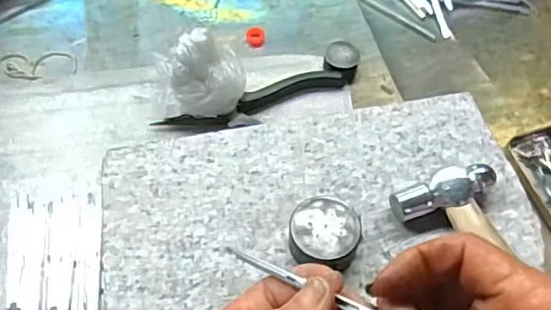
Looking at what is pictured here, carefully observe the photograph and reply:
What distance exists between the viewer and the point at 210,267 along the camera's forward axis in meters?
0.311

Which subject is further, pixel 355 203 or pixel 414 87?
pixel 414 87

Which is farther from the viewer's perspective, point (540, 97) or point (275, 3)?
point (275, 3)

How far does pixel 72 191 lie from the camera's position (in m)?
0.420

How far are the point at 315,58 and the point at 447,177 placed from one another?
0.714 feet

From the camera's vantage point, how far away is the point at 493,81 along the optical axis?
49.0 cm

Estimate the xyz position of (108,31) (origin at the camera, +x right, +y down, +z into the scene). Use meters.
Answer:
(-0.154, -0.113, 0.521)

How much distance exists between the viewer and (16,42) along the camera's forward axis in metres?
0.519

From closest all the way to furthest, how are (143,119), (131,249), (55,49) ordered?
1. (131,249)
2. (143,119)
3. (55,49)

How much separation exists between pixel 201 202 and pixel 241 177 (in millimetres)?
28

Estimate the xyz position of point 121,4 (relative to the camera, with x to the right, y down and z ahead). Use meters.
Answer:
(-0.147, -0.143, 0.542)

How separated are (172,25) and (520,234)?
35.1cm

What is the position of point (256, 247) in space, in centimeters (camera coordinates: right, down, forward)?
(-1.1, 5.2, 31.6)

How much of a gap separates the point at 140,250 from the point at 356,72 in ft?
0.859

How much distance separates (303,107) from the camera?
0.470 meters

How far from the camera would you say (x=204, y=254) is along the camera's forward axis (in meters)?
0.315

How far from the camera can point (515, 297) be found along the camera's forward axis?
0.208 metres

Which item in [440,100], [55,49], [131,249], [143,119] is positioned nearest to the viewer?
[131,249]

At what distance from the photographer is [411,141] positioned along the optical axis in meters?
0.358

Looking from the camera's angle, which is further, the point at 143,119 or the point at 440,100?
the point at 143,119

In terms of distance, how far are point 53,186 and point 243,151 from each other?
0.165m

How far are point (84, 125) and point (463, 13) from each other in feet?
1.174

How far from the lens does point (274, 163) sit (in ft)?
1.140
